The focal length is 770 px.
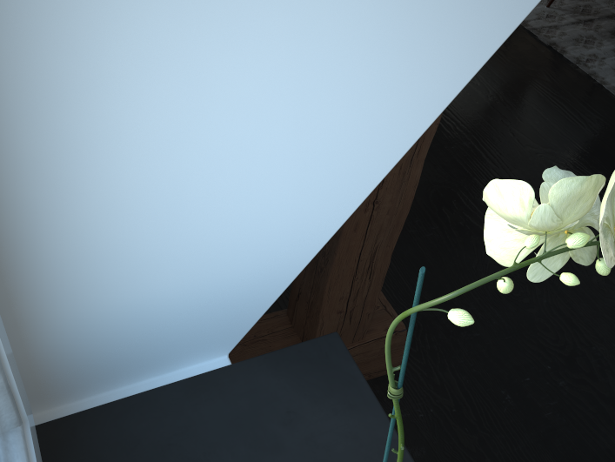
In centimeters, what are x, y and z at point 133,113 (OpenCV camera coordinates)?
(-13, -9, 56)

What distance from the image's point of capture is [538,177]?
261cm

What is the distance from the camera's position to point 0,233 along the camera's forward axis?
581 mm

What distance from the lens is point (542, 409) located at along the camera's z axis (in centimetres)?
190

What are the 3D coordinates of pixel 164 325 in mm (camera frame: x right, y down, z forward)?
(-132, 88, 718)

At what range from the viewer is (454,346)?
6.68 feet

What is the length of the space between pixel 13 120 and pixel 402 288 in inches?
68.7

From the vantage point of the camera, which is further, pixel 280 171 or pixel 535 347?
pixel 535 347

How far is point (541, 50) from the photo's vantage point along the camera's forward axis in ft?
10.7

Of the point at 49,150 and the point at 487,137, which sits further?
the point at 487,137

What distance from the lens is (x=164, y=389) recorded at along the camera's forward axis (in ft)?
2.45

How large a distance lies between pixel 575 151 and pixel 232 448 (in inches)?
91.2

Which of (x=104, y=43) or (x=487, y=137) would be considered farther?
(x=487, y=137)

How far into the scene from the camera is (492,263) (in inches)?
89.9

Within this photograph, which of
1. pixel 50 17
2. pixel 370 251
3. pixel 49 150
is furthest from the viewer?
pixel 370 251

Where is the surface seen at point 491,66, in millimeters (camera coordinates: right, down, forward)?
(754, -675, 3156)

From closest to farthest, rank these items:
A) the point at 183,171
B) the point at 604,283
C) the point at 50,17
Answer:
the point at 50,17, the point at 183,171, the point at 604,283

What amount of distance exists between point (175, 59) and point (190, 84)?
1.0 inches

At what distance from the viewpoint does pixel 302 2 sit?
559 millimetres

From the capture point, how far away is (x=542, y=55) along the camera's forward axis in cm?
325

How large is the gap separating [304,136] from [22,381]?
31cm

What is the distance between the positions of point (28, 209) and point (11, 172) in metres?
0.04

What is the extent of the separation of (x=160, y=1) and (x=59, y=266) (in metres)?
0.23
